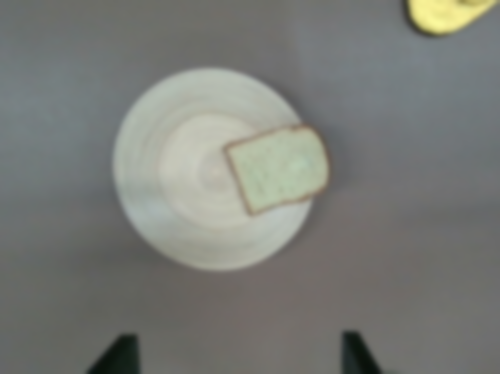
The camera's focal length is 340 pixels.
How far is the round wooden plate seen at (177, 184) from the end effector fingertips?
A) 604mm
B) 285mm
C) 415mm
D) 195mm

C)

